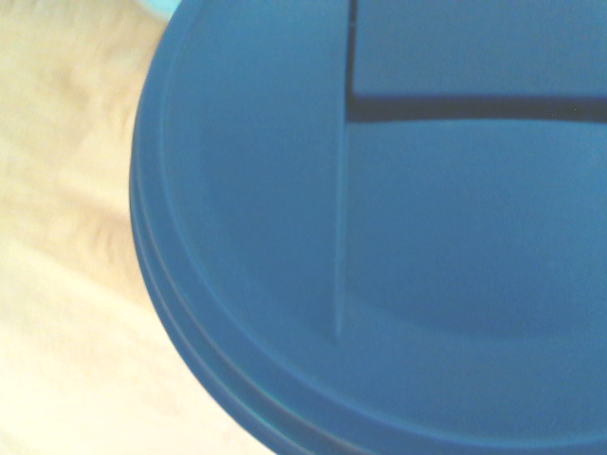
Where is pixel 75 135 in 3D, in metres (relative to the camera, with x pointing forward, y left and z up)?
(0.407, 0.160, 0.066)

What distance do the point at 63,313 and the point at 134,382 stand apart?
66 mm

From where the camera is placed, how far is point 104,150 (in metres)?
0.41

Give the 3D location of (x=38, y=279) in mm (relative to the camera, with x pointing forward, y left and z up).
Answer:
(382, 175, -33)

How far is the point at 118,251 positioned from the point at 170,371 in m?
0.09

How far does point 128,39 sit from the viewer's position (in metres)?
0.42

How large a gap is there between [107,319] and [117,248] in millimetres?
47

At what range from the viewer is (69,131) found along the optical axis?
40.8cm

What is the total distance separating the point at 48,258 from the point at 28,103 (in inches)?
4.47

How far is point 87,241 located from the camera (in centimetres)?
38.8

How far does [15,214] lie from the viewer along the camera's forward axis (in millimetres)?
392

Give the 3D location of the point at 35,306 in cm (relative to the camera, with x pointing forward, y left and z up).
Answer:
(37.8, 17.4, -5.1)

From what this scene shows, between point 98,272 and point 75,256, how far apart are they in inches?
0.76

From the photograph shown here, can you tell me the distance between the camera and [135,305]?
37.8cm

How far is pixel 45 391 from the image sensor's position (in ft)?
1.20

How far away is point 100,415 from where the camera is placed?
363 mm

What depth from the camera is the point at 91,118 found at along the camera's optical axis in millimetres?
411

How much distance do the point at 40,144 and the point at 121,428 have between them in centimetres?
20.1
